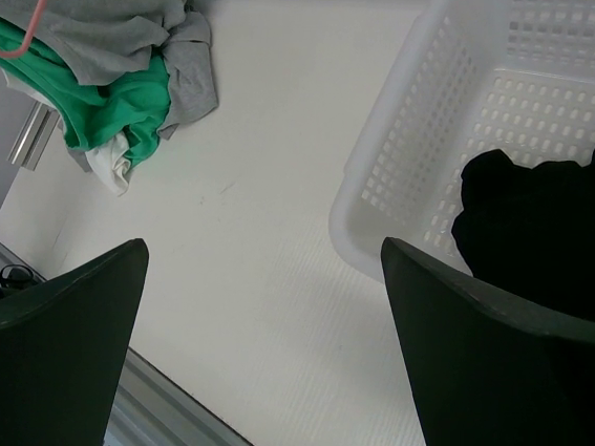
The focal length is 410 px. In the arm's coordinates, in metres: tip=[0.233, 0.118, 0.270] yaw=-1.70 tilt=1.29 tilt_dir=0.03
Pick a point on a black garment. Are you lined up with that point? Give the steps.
Black garment: pixel (528, 215)
Going straight down, the gripper lands at: (406, 309)
Error right in the picture ≈ 0.100 m
Error up in the picture ≈ 0.048 m
Picture right, in the arm's axes = (cos(yaw), sin(yaw)) = (cos(-1.70), sin(-1.70)) = (-0.129, -0.992)
Picture up, in the arm's axes = (-sin(yaw), cos(yaw)) = (0.992, -0.129)
Move = error right * picture right + error up * picture up = 0.100 * (-0.129, -0.992) + 0.048 * (0.992, -0.129) = (0.035, -0.105) m
New position = tip + move = (0.233, 0.118) + (0.035, -0.105) = (0.268, 0.013) m
Length of the move = sqrt(0.035^2 + (-0.105)^2) = 0.111 m
Lined up (within 0.02 m)? 0.111 >= 0.02, so no
